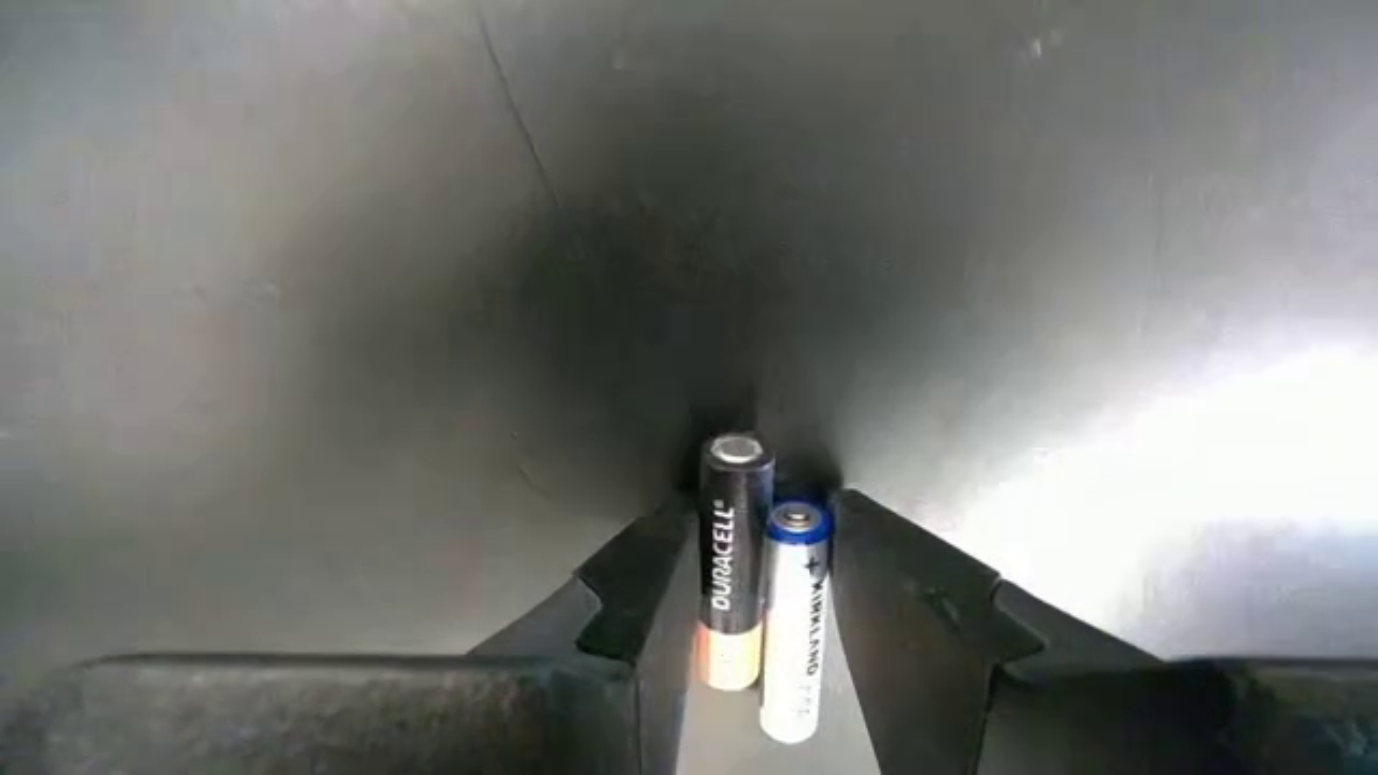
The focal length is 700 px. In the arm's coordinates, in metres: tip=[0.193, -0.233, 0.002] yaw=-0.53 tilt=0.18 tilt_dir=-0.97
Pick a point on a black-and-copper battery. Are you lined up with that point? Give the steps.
Black-and-copper battery: at (735, 470)
Going straight down, the gripper lands at: (759, 516)
Offset right in the picture ≈ -0.006 m
Offset up in the picture ≈ 0.014 m
Picture right, in the arm's axes = (cos(yaw), sin(yaw)) = (cos(-0.53), sin(-0.53)) = (0.863, -0.506)
Picture up, in the arm's axes = (-sin(yaw), cos(yaw)) = (0.506, 0.863)
Move = offset right · picture right + offset up · picture up = -0.006 · (0.863, -0.506) + 0.014 · (0.506, 0.863) = (0.002, 0.015) m
New position = tip + move = (0.193, -0.233) + (0.002, 0.015) = (0.195, -0.218) m
Distance to move = √(0.002² + 0.015²) = 0.015 m
Lined up (within 0.02 m)? 0.015 < 0.02, so yes
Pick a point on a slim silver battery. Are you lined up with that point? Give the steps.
Slim silver battery: at (802, 524)
Going straight down, the gripper lands at: (759, 516)
Offset right in the picture ≈ 0.004 m
Offset up in the picture ≈ 0.005 m
Picture right, in the arm's axes = (cos(yaw), sin(yaw)) = (cos(-0.53), sin(-0.53)) = (0.863, -0.506)
Picture up, in the arm's axes = (-sin(yaw), cos(yaw)) = (0.506, 0.863)
Move = offset right · picture right + offset up · picture up = 0.004 · (0.863, -0.506) + 0.005 · (0.506, 0.863) = (0.006, 0.002) m
New position = tip + move = (0.193, -0.233) + (0.006, 0.002) = (0.199, -0.231) m
Distance to move = √(0.006² + 0.002²) = 0.006 m
Lined up (within 0.02 m)? 0.006 < 0.02, so yes
